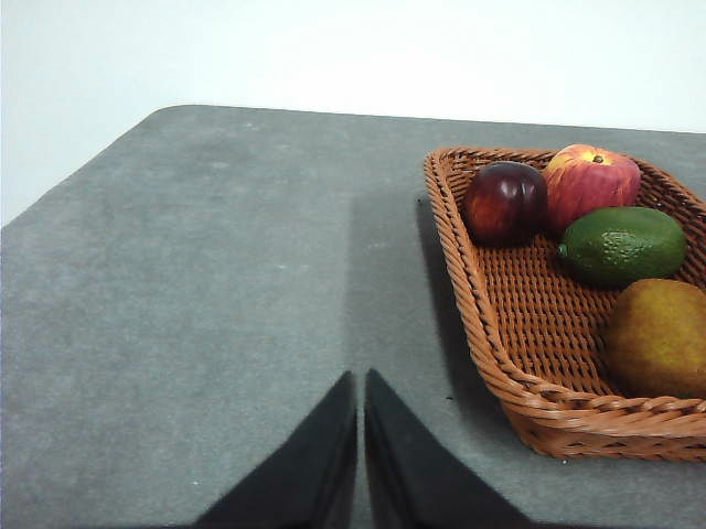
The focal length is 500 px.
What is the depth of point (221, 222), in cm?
42.4
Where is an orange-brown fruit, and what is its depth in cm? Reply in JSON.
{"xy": [660, 338], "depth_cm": 24.5}
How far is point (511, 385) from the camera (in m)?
0.20
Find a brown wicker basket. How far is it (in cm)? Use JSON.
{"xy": [528, 381], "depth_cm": 19.9}
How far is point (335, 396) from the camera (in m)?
0.11
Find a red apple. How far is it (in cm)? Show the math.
Position in the image: (591, 183)
Edges: (548, 195), (633, 162)
Size in pixels = √((633 - 548)² + (195 - 162)²) = 91 px
Physical size ≈ 6.4 cm
Distance from the camera = focal length · physical size / size in pixels = 500 · 6.4 / 91 = 35.2 cm
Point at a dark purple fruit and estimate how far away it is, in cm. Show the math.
Position in the image: (503, 203)
Edges: (462, 203), (546, 203)
Size in pixels = 546 - 462 = 84 px
Physical size ≈ 6.1 cm
Distance from the camera = focal length · physical size / size in pixels = 500 · 6.1 / 84 = 36.3 cm
